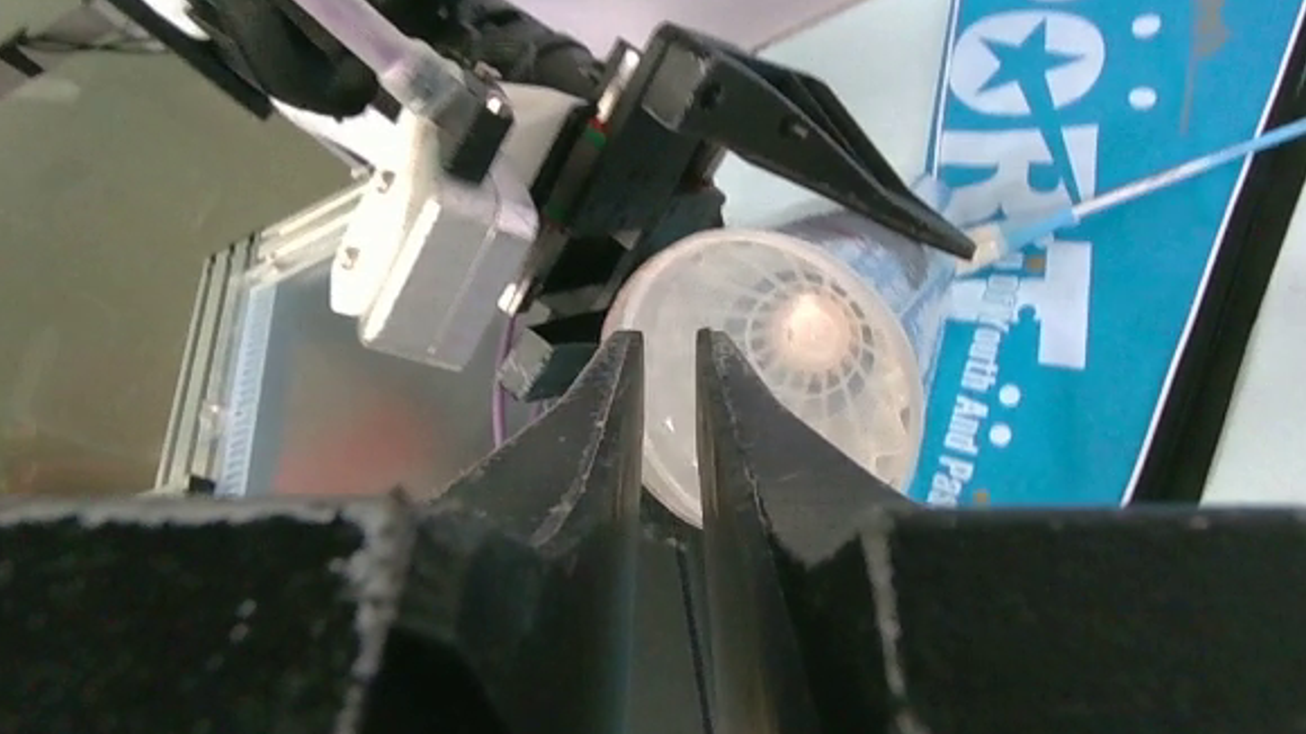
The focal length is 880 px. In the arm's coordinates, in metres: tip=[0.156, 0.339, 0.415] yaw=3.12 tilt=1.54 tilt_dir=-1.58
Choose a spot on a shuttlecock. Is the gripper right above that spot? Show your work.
Shuttlecock: pixel (798, 327)
Going straight down, the gripper lands at: (1017, 714)
Gap right in the picture: about 0.011 m (measured parallel to the ground, though from here the point appears left of the landing spot)
Gap up in the picture: about 0.023 m
Picture right, in the arm's axes = (cos(yaw), sin(yaw)) = (cos(3.12), sin(3.12)) = (-1.000, 0.022)
Picture up, in the arm's axes = (-sin(yaw), cos(yaw)) = (-0.022, -1.000)
Move = gap right * picture right + gap up * picture up = 0.011 * (-1.000, 0.022) + 0.023 * (-0.022, -1.000) = (-0.012, -0.023) m
New position = tip + move = (0.156, 0.339) + (-0.012, -0.023) = (0.144, 0.316) m
Distance to move = sqrt((-0.012)^2 + (-0.023)^2) = 0.026 m
Lined up (within 0.02 m)? 0.026 >= 0.02, so no
